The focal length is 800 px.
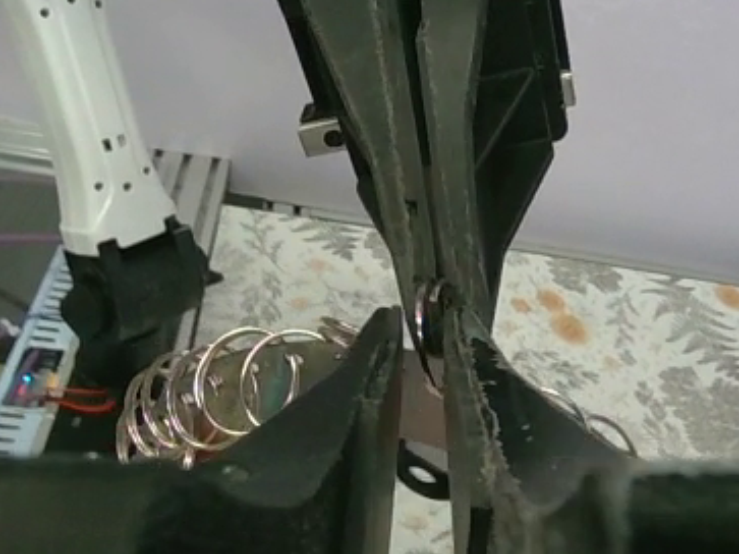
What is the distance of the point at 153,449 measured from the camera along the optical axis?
1.800ft

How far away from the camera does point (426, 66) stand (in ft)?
0.545

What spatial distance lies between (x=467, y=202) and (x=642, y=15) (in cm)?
69.2

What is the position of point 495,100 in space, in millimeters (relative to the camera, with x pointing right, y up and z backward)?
(32, 44, -195)

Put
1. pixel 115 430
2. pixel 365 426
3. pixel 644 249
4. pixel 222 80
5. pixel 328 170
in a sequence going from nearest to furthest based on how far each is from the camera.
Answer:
pixel 365 426
pixel 115 430
pixel 222 80
pixel 328 170
pixel 644 249

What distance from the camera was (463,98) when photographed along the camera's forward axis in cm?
16.4

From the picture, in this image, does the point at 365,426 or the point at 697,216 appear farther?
the point at 697,216

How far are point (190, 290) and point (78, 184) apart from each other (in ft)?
0.352

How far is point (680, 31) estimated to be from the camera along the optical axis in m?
0.770

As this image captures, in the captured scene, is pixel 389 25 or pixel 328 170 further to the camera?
pixel 328 170

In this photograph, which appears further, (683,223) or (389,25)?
(683,223)

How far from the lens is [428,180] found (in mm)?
166

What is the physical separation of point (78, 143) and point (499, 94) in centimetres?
37.7

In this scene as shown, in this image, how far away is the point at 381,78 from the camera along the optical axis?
0.168m

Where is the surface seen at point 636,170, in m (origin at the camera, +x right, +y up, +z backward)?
(0.305, 0.122, -0.884)

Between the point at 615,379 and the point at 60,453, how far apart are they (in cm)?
48.6

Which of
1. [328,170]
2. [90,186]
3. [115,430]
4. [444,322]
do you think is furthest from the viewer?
[328,170]

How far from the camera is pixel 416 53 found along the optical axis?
173 millimetres

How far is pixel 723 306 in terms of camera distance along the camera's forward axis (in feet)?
2.876

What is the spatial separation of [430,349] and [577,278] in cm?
72.9

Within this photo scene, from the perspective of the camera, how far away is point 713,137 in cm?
85.3

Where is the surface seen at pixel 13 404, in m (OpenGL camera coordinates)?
(-0.260, -0.092, -0.610)

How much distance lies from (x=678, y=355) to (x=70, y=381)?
571mm
